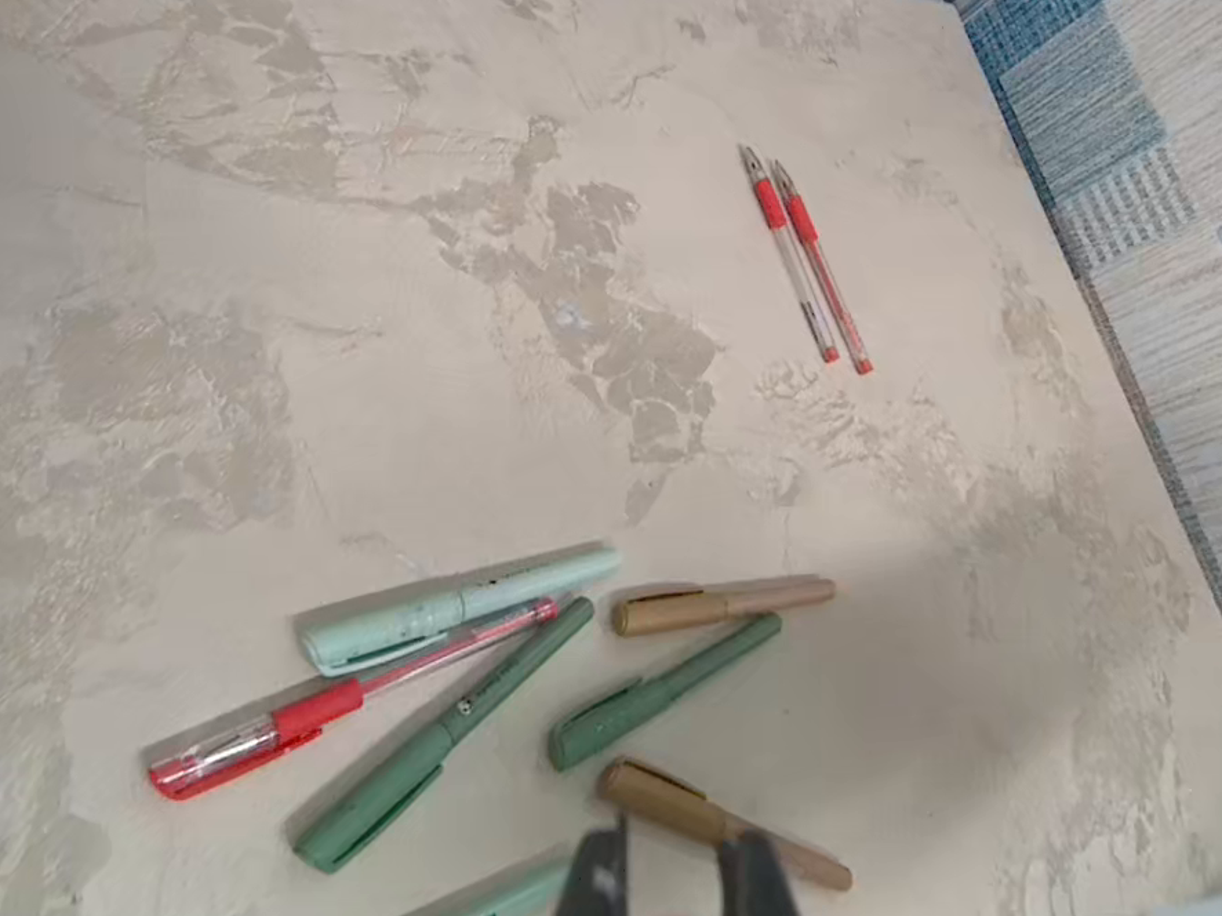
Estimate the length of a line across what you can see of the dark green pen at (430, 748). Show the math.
Actual size ≈ 13.3 cm
Edge pixels: (308, 862), (589, 601)
Apparent size = √((589 - 308)² + (862 - 601)²) = 384 px
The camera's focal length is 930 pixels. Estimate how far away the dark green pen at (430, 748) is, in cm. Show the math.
Depth = focal length · actual size / apparent size = 930 · 13.3 / 384 = 32.2 cm
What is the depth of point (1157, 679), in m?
0.66
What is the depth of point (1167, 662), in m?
0.67
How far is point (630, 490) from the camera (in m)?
0.43
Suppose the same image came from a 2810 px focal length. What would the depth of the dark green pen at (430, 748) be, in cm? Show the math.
Depth = focal length · actual size / apparent size = 2810 · 13.3 / 384 = 97.3 cm
